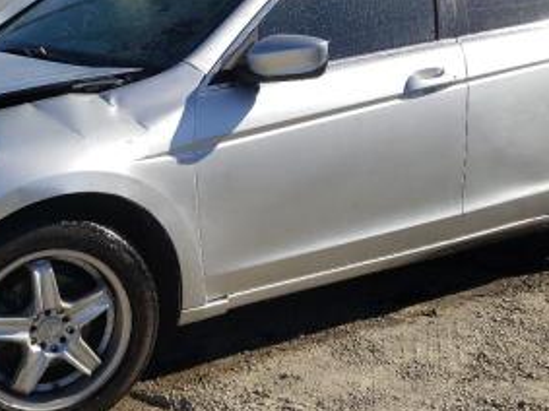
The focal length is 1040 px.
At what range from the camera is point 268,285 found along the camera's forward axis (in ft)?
12.4

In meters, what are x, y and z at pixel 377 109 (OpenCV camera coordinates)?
(0.38, -0.36, 3.94)

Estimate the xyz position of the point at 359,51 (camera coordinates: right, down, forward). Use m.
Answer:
(0.32, -0.59, 3.99)

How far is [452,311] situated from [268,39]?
5.37 feet

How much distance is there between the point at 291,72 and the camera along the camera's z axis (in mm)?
3538

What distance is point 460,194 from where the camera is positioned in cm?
430

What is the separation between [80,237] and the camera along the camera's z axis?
10.6 ft

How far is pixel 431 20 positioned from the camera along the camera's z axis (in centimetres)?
424

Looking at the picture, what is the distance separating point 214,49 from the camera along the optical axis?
3621 mm

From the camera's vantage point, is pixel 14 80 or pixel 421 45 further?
pixel 421 45

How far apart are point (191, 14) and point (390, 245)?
118 cm

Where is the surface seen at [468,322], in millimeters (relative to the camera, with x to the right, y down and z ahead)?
(798, 485, 4451)

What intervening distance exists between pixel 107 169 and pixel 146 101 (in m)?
0.32

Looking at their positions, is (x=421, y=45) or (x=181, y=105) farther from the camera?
(x=421, y=45)

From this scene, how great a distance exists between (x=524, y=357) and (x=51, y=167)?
80.1 inches

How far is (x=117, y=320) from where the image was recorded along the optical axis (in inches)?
134

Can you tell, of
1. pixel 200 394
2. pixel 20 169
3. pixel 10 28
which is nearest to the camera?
pixel 20 169

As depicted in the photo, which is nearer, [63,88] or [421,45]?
[63,88]

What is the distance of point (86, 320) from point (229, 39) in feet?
3.64

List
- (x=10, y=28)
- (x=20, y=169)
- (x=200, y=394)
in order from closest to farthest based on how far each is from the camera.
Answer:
1. (x=20, y=169)
2. (x=200, y=394)
3. (x=10, y=28)

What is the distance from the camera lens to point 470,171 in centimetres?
430

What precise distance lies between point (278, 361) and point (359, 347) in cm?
35

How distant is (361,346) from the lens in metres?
4.18
